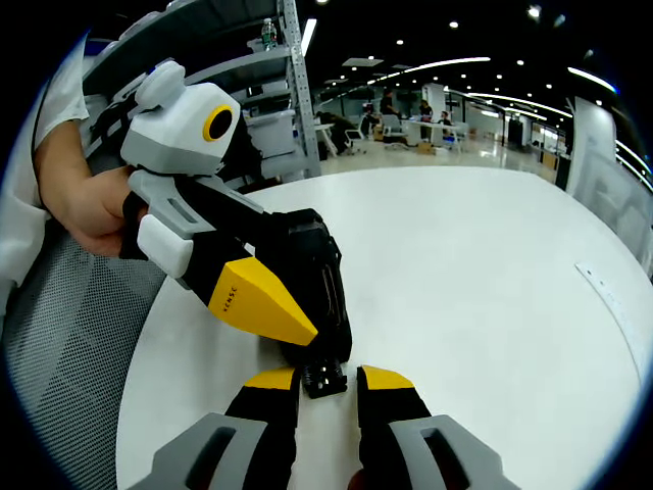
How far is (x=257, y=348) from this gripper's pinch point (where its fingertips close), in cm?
7.6

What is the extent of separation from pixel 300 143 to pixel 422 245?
1199mm

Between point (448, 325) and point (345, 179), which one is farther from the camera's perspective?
point (345, 179)

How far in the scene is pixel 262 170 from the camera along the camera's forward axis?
1008 mm

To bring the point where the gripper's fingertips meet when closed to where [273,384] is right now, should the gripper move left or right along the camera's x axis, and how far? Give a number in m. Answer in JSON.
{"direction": "left", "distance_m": 0.030}

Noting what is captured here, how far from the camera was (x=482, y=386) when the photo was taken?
106 mm

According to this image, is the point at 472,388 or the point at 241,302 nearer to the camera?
the point at 241,302

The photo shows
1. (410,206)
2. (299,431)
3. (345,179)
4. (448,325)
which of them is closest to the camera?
(299,431)

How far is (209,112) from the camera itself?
0.087 m

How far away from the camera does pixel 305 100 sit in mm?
770

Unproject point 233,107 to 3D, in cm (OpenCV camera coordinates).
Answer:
(-6.1, -9.5, 10.1)

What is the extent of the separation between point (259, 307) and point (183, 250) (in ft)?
0.134

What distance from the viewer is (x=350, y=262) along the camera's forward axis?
0.793 ft

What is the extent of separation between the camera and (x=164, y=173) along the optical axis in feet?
0.287

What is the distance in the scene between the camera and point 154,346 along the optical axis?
6.30 inches

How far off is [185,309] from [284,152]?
48.04 inches

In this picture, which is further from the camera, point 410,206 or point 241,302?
point 410,206

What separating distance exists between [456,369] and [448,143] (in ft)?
17.091

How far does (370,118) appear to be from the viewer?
14.739 feet

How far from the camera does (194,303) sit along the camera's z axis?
0.211 metres

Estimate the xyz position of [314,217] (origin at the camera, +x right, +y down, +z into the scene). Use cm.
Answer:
(-1.0, -2.8, 14.7)

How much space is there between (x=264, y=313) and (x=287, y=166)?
1081 mm

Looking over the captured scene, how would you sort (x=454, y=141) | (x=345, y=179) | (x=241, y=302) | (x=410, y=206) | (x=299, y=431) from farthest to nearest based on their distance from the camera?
(x=454, y=141) → (x=345, y=179) → (x=410, y=206) → (x=299, y=431) → (x=241, y=302)

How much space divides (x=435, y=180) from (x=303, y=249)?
0.465 metres

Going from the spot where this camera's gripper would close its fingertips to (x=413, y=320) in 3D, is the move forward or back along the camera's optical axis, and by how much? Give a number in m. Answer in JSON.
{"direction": "forward", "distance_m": 0.043}

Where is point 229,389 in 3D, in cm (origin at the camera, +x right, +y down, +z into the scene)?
(-7.8, 10.1, 13.1)

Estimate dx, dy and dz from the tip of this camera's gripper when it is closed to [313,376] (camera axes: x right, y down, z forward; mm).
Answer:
(-14, 11, -5)
